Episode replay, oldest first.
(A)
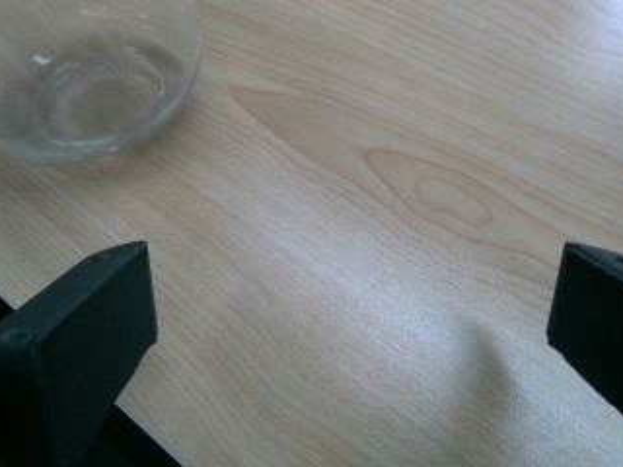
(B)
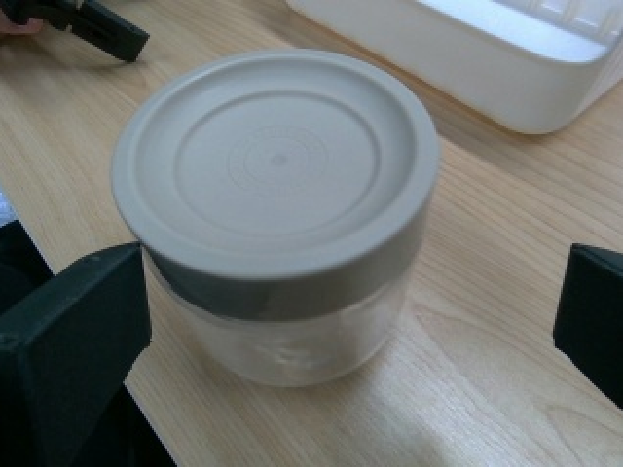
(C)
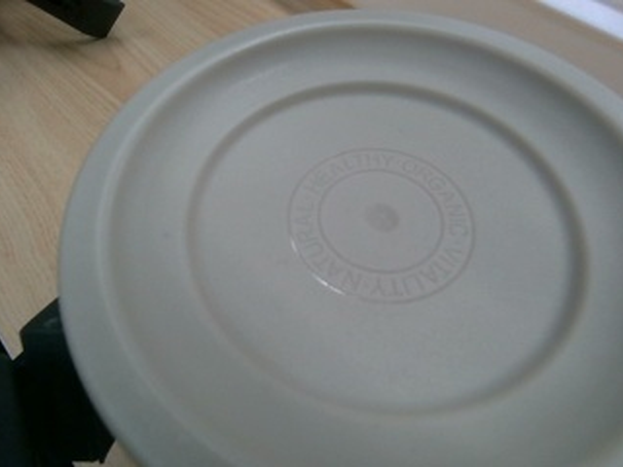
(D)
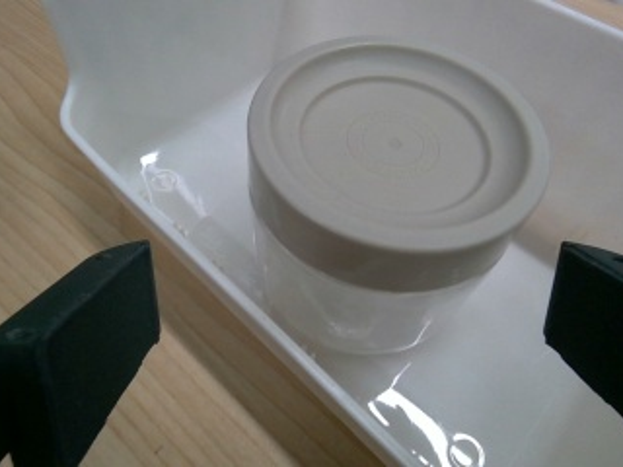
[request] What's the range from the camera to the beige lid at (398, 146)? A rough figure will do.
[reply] 116 mm
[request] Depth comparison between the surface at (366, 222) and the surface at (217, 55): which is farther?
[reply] the surface at (217, 55)
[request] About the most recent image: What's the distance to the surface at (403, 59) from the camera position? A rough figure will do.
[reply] 132 mm
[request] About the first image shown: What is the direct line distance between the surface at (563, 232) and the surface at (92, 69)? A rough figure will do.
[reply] 178 mm
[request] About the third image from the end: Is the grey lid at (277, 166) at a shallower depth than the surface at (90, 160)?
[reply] yes
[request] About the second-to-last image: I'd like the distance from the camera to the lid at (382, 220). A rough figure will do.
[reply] 81 mm
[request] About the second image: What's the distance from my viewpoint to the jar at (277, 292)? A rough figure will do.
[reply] 84 mm
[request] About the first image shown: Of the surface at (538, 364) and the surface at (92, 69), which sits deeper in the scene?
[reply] the surface at (92, 69)
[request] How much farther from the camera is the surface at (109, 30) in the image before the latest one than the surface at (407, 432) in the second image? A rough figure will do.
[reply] 74 mm
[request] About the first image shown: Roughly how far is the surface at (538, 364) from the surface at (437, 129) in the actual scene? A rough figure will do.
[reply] 81 mm
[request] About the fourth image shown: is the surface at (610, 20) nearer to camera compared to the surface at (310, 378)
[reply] no
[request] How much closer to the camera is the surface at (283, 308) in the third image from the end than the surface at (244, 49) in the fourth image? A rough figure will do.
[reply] 137 mm
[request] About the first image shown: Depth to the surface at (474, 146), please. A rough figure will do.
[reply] 143 mm
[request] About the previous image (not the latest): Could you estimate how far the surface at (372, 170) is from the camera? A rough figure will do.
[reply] 86 mm
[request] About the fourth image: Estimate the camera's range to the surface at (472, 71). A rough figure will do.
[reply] 126 mm
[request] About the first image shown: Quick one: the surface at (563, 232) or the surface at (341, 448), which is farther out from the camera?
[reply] the surface at (563, 232)
